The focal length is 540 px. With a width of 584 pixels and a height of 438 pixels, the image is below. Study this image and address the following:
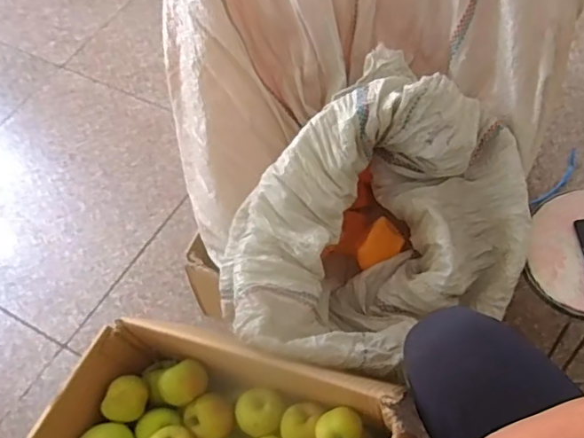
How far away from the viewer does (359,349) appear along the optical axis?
682 millimetres

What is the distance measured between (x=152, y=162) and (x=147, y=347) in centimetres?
77.5

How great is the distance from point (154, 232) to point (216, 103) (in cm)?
54.1

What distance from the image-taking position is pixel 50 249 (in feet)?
4.504

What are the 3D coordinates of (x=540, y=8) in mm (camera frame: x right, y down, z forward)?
(375, -319, 790)

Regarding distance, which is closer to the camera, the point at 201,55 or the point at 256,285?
the point at 256,285

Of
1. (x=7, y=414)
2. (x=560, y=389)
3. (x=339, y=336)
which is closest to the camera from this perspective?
(x=560, y=389)

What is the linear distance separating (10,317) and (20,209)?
0.292 metres

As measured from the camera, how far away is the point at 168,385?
72.3 cm

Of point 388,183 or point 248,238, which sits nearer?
point 248,238

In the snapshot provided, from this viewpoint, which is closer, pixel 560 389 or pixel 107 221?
pixel 560 389

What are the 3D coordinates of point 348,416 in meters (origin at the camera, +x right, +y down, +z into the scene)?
(0.068, 0.240, 0.633)

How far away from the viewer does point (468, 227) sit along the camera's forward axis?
82.4cm

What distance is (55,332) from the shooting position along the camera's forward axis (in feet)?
4.061

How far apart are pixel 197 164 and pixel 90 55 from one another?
1.019m

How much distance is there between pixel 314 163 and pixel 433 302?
263 mm

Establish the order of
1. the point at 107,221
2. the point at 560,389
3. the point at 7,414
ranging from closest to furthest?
the point at 560,389 → the point at 7,414 → the point at 107,221

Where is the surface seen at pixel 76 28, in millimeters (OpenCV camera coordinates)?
(-618, -557, 1840)

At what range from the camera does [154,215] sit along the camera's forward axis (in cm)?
134.3

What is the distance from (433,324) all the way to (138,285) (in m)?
0.824

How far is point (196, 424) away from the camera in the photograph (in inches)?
28.29

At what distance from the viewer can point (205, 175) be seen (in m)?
0.880

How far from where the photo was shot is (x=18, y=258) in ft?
4.544
